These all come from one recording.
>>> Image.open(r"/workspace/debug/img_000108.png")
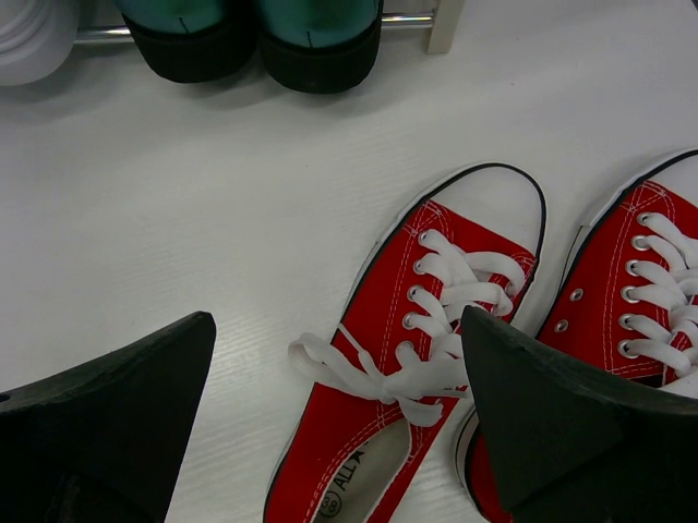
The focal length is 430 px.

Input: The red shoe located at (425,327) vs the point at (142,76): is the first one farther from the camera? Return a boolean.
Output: False
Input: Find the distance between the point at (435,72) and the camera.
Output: Relative to the camera, the point at (435,72) sits at a depth of 0.303 m.
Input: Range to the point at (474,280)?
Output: The picture puts the point at (474,280) at a depth of 0.219 m.
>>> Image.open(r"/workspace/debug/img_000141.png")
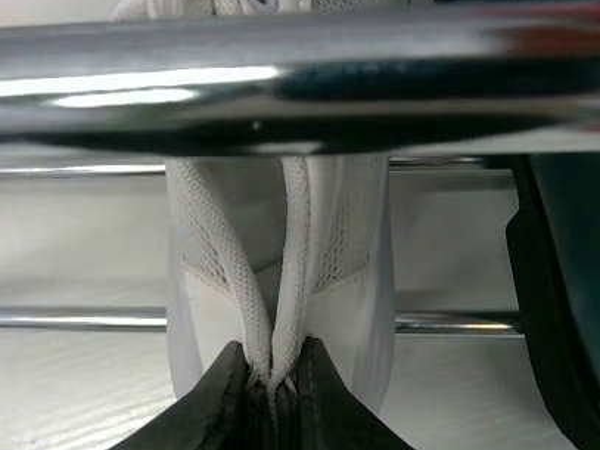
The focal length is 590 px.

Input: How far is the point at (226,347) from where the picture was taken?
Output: Measured from the camera, the point at (226,347) is 0.133 m away.
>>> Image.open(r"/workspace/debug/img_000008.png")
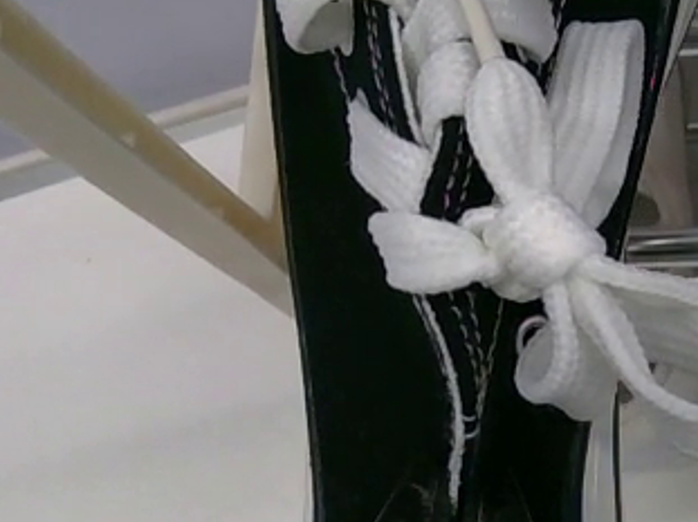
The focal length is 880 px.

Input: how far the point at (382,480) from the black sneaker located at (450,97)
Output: Going straight from the point at (382,480) to the black sneaker located at (450,97) covers 0.061 m.
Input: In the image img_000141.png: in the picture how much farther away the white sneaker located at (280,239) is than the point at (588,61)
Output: The distance from the camera to the white sneaker located at (280,239) exceeds that to the point at (588,61) by 0.056 m.
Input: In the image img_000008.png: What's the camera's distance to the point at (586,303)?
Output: From where the picture was taken, the point at (586,303) is about 0.109 m away.
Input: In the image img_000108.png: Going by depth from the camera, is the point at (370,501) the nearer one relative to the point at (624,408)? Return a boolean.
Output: False
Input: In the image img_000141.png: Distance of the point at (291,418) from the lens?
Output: The point at (291,418) lies at roughly 0.114 m from the camera.
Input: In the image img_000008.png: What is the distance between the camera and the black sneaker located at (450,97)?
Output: The estimated depth of the black sneaker located at (450,97) from the camera is 0.125 m.
